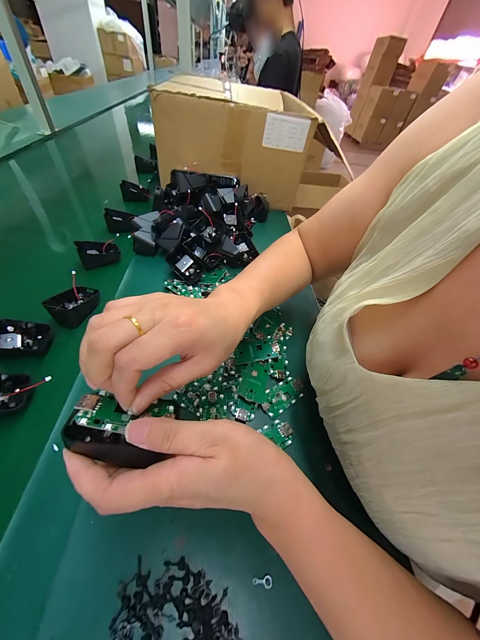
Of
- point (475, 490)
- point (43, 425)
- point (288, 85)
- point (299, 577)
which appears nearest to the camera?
point (475, 490)

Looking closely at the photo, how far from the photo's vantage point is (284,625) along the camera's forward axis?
0.182 m

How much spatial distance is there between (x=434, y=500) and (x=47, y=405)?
35.8cm

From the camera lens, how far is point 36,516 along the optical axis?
0.203 m

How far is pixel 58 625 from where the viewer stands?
0.167m

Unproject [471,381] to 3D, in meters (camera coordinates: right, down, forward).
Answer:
(0.116, 0.031, 0.118)

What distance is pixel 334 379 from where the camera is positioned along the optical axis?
192 millimetres

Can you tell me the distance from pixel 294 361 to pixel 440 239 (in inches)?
8.66

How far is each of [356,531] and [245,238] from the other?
45.3cm

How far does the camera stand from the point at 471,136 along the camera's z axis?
14.3cm

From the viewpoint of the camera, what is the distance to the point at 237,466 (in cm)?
13.7

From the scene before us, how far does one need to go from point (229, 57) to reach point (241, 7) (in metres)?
1.012

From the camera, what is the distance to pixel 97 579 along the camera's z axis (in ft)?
0.600

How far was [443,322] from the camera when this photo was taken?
0.468 ft

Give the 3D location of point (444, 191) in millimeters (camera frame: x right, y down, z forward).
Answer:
(133, -83, 153)

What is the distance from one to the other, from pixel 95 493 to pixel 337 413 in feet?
0.570

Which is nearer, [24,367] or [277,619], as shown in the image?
[277,619]

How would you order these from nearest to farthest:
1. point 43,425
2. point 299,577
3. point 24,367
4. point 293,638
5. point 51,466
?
point 299,577
point 293,638
point 51,466
point 43,425
point 24,367

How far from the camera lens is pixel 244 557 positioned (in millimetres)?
203

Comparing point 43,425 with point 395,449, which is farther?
point 43,425

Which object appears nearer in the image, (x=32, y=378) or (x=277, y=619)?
(x=277, y=619)

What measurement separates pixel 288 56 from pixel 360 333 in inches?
64.88

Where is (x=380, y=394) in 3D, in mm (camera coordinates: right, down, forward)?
(92, 48, 154)
